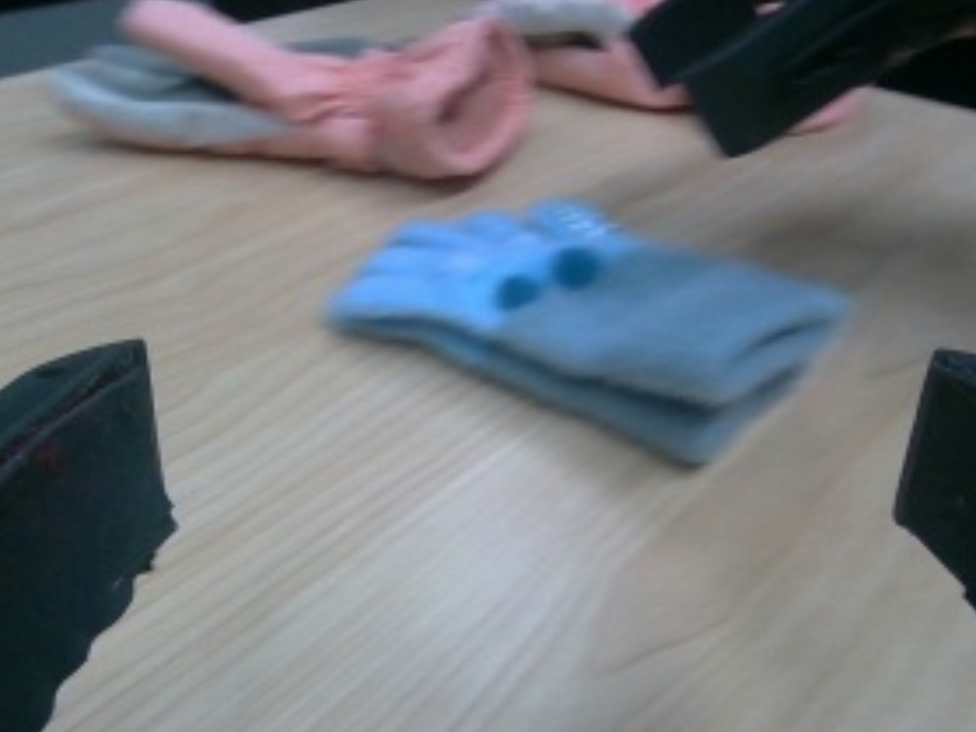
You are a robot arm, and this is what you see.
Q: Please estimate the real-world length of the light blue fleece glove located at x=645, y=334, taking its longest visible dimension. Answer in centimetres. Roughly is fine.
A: Around 13 cm, longest side.
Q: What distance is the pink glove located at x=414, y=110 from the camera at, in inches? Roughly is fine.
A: I'd say 11 in.
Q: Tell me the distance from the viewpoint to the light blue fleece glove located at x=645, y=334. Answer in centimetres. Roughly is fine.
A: The light blue fleece glove located at x=645, y=334 sits about 19 cm away.
